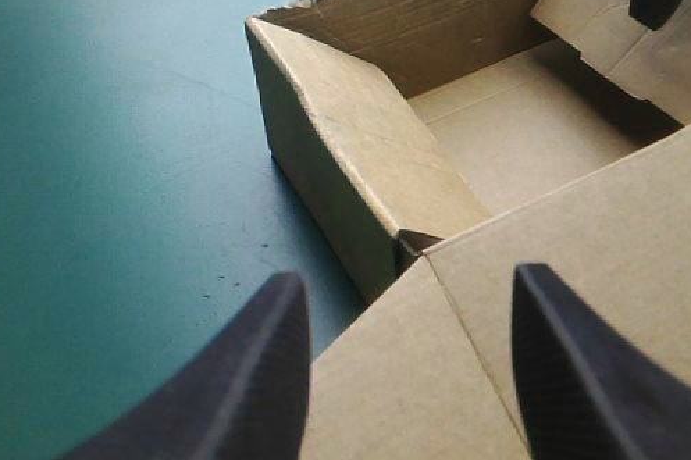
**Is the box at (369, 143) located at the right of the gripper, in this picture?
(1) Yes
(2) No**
2

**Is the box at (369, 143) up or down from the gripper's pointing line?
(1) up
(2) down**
2

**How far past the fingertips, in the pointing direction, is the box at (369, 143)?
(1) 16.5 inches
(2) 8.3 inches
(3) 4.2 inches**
2

